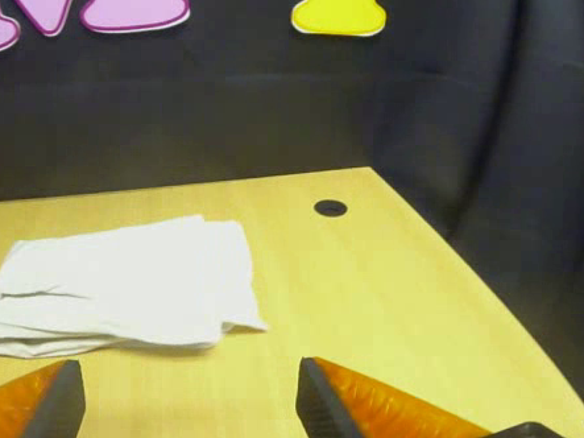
Range to the spot at [32, 197]? Close to 636 millimetres.
Looking at this photo, what's the depth of the spot at [186, 5]? Somewhere near 488 millimetres.
How far is it from the spot at [381, 309] over to the spot at [531, 180]? Roughly 464 millimetres in a straight line.
From where this photo was taken, how far away is the spot at [433, 250]? It's roughly 609 millimetres from the lens.
